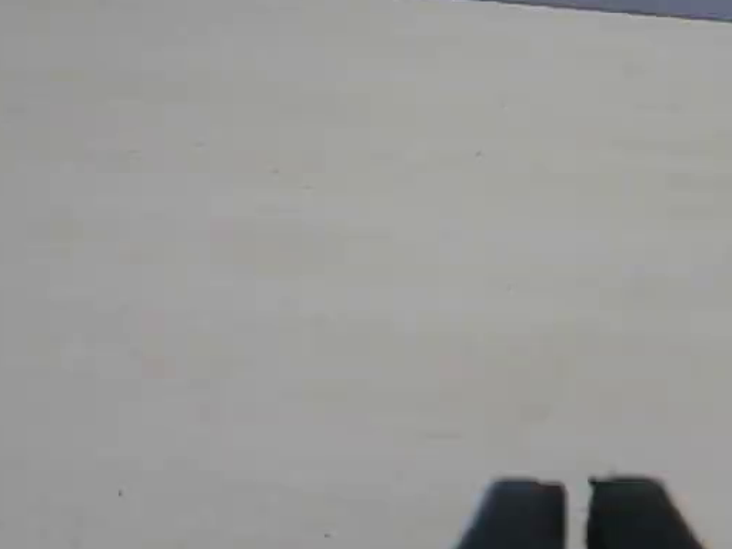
The image puts the spot at pixel column 385, row 268 at a depth of 466 mm.
Along the camera's viewing axis, the spot at pixel column 273, row 481 is 373 mm out.
Out of the spot at pixel column 468, row 360 and the spot at pixel column 608, row 523, the one further from the camera is the spot at pixel column 468, row 360.
For the spot at pixel column 715, row 232 versus the spot at pixel column 212, row 3, the deeper object is the spot at pixel column 212, row 3.
The image puts the spot at pixel column 123, row 272 at a depth of 462 mm.
